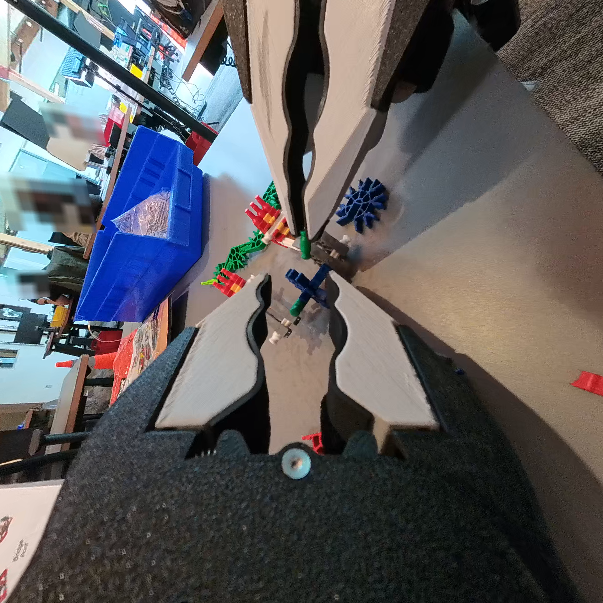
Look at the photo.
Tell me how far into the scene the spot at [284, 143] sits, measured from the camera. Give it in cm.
11.9 cm
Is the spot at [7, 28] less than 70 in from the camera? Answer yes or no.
No
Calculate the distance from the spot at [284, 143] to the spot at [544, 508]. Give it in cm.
17.7 cm
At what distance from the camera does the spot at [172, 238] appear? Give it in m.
0.319 m
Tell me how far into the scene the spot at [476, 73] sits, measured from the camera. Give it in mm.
141 mm
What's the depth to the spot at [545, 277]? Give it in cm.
10.2 cm
